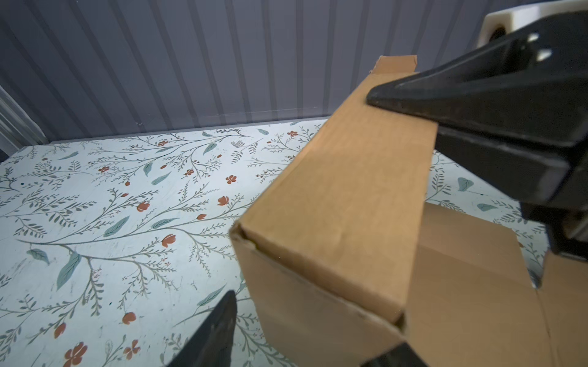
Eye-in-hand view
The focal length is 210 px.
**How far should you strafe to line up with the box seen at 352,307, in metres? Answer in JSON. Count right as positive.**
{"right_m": 0.014}

